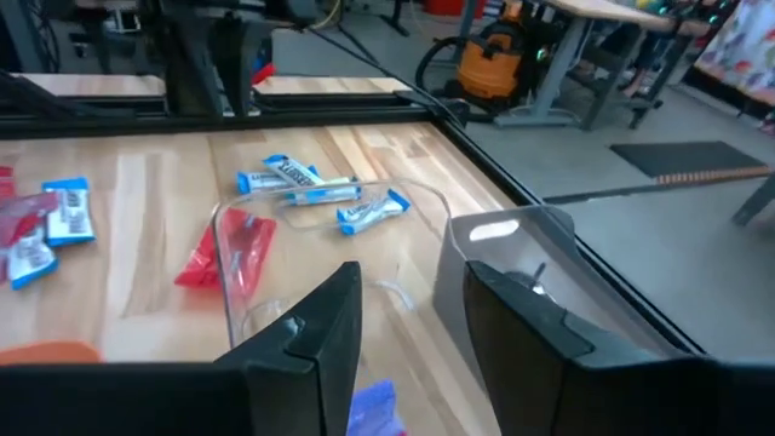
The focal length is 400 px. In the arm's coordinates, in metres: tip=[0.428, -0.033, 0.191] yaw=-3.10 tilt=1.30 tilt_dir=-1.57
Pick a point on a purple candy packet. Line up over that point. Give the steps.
Purple candy packet: at (375, 397)
Where the gripper would land: below the image
Offset right in the image ≈ 0.007 m
Offset up in the image ≈ 0.060 m
Image right, in the arm's axes = (cos(yaw), sin(yaw)) = (cos(-3.10), sin(-3.10)) = (-0.999, -0.042)
Image up, in the arm's axes = (-sin(yaw), cos(yaw)) = (0.042, -0.999)
Move = offset right × image right + offset up × image up = 0.007 × (-0.999, -0.042) + 0.060 × (0.042, -0.999) = (-0.004, -0.060) m
New position = tip + move = (0.428, -0.033) + (-0.004, -0.060) = (0.424, -0.093) m
Length of the move = √((-0.004)² + (-0.060)²) = 0.060 m
Already lined up (within 0.02 m)? 0.060 ≥ 0.02, so no
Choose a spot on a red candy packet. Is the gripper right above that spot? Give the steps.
Red candy packet: at (248, 230)
Where the gripper would land: below the image
Offset right in the image ≈ -0.119 m
Offset up in the image ≈ 0.224 m
Image right, in the arm's axes = (cos(yaw), sin(yaw)) = (cos(-3.10), sin(-3.10)) = (-0.999, -0.042)
Image up, in the arm's axes = (-sin(yaw), cos(yaw)) = (0.042, -0.999)
Move = offset right × image right + offset up × image up = -0.119 × (-0.999, -0.042) + 0.224 × (0.042, -0.999) = (0.128, -0.219) m
New position = tip + move = (0.428, -0.033) + (0.128, -0.219) = (0.556, -0.252) m
Length of the move = √(0.128² + (-0.219)²) = 0.254 m
Lined up (within 0.02 m)? 0.254 ≥ 0.02, so no
